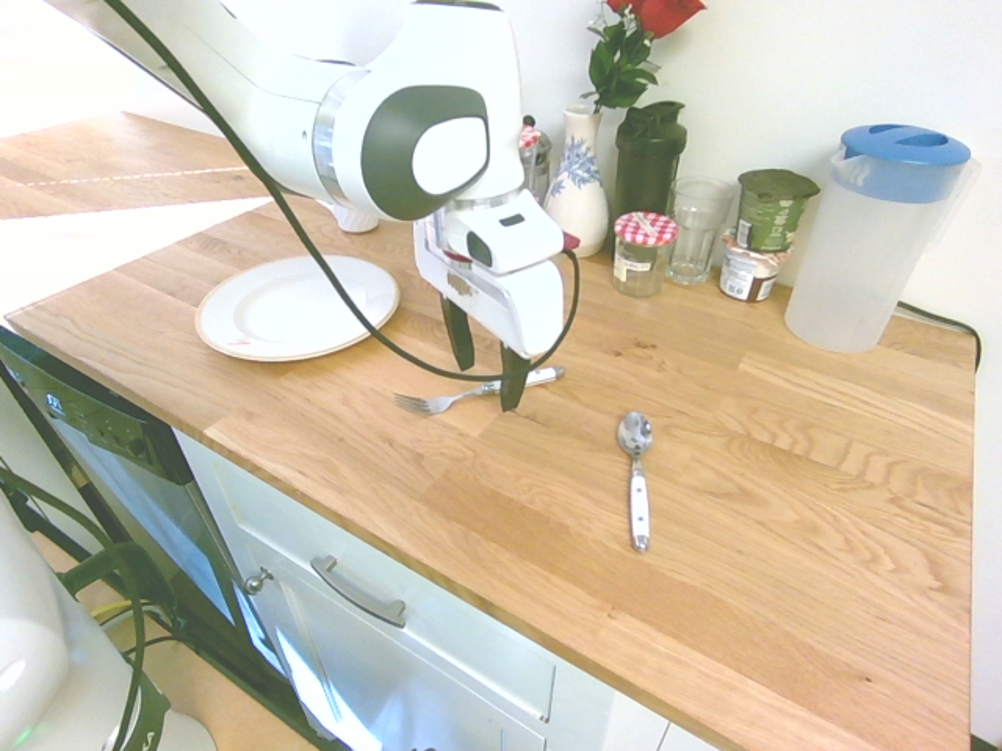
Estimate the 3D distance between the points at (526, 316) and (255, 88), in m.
0.244
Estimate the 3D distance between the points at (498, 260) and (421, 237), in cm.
16.1
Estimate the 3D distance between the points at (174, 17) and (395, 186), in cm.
14.8
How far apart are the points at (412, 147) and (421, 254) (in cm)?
23.8
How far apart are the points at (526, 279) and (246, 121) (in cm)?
22.3
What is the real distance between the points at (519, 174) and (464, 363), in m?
0.231
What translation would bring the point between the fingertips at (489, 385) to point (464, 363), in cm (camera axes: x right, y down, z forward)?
-2.7, -2.3, 2.0
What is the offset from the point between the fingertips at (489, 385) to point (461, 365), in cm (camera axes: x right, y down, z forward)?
-3.0, -2.1, 1.8
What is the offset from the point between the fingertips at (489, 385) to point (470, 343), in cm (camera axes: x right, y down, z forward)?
-2.0, -4.4, 1.1
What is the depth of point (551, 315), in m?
0.497
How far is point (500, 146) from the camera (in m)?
0.460
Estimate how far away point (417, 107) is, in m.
0.373
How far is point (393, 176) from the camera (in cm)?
38.1
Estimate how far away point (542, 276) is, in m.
0.484
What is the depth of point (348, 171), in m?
0.390
